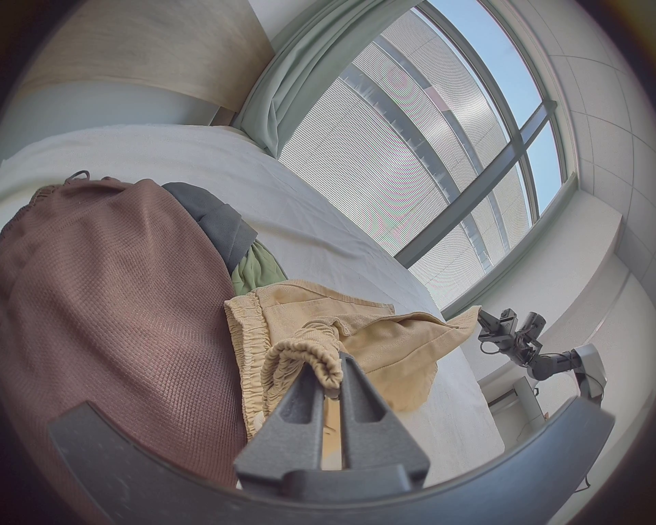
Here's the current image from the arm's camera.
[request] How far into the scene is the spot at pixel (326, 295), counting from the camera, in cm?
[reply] 30.1 cm
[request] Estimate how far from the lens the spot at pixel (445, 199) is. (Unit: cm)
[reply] 124.9 cm
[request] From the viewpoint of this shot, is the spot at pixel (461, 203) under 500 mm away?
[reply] nope
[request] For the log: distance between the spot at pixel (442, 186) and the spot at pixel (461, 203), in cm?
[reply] 21.8 cm
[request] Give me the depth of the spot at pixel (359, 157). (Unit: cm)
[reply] 102.2 cm
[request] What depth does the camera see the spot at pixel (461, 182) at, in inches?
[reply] 46.1 in
